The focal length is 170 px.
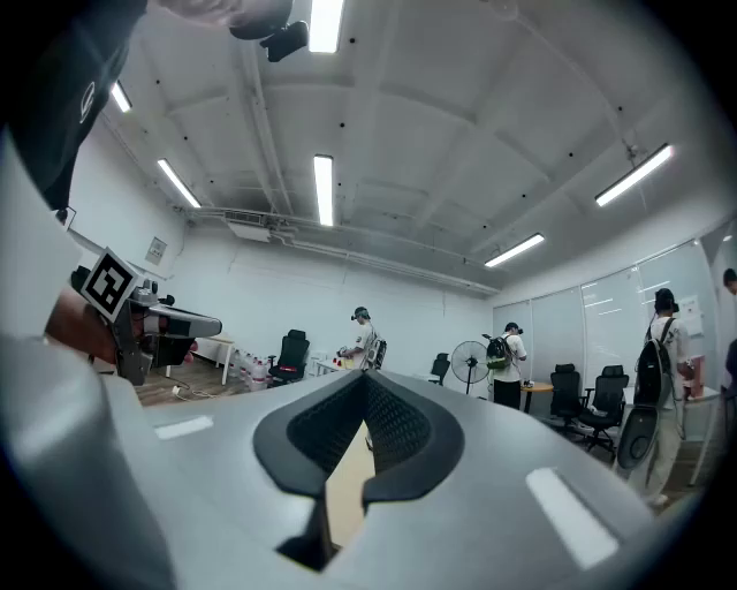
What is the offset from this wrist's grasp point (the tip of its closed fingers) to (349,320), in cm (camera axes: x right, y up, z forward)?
(-36.3, -62.3, 353.2)

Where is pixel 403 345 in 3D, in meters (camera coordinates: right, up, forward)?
(0.817, -1.247, 3.717)

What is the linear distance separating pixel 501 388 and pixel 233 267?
568.4 cm

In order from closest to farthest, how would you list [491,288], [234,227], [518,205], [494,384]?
[494,384] → [518,205] → [234,227] → [491,288]

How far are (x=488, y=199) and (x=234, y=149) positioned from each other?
463.6 cm

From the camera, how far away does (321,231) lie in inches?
155.65

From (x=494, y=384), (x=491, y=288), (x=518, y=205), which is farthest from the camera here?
(x=491, y=288)

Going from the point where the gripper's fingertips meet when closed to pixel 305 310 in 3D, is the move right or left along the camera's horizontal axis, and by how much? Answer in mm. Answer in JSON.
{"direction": "left", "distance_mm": 1282}

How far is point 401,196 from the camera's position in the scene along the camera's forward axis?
310.4cm

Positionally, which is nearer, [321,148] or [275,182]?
[321,148]

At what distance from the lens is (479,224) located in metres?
3.330

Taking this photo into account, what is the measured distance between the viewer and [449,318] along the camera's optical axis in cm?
407.3

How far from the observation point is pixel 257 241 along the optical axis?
3.761 meters

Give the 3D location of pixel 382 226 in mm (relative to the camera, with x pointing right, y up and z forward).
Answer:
(387, 1517, 4050)

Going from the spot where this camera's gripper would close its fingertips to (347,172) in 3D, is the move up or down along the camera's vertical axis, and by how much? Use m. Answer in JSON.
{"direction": "up", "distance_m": 2.066}

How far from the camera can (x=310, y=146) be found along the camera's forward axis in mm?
2207

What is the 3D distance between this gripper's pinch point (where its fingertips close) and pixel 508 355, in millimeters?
2840

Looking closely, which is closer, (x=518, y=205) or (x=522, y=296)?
(x=518, y=205)

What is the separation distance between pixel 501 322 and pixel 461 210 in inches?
116.71

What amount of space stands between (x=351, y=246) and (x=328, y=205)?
183.8 centimetres

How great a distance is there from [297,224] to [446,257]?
3771 mm

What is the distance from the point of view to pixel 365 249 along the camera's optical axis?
4.115 meters

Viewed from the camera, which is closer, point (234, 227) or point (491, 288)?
point (234, 227)

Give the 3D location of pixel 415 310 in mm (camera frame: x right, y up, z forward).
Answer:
(1136, -505, 3984)

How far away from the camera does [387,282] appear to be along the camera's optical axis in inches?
159.48

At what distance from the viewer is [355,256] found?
3.483 m

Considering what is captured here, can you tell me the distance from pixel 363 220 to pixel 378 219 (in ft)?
1.182
